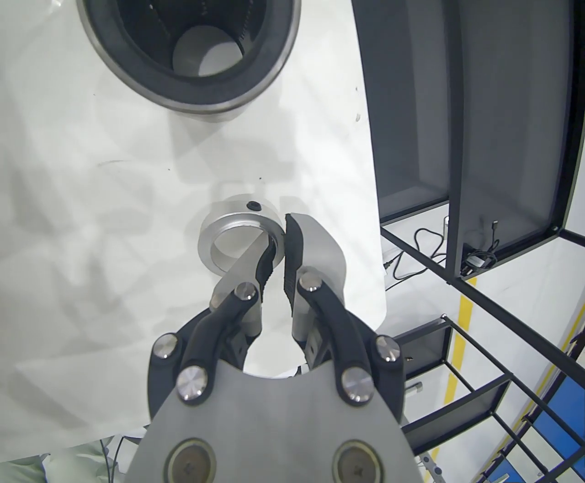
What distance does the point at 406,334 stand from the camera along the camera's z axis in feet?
4.062

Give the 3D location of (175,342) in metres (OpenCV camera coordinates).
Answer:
(-0.034, 0.034, 0.070)

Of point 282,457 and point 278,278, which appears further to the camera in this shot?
point 278,278

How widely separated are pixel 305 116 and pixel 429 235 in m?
1.081

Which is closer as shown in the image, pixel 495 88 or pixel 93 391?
pixel 93 391

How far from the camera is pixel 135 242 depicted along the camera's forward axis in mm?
134

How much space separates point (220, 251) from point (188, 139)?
6.8 cm

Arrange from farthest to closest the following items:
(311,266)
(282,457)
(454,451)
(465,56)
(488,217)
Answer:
(454,451)
(488,217)
(465,56)
(311,266)
(282,457)

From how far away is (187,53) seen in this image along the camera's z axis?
10.0 cm

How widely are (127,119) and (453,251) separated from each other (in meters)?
0.605

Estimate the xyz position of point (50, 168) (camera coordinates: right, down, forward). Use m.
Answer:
(-0.121, -0.037, 0.108)

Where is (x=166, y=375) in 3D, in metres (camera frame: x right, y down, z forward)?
(-0.034, 0.041, 0.063)

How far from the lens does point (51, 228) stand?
12.1 centimetres

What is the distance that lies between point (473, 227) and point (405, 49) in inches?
22.18

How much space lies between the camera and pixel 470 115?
0.357 m

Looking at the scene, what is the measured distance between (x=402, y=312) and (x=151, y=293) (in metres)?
1.301

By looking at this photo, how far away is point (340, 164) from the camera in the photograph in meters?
0.138

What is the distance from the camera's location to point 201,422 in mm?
52

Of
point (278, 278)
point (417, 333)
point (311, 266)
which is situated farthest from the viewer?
point (417, 333)

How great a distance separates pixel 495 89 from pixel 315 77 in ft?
1.562

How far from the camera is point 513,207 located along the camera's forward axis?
464 millimetres

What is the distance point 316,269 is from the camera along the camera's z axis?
89 millimetres

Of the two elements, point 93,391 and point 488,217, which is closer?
point 93,391
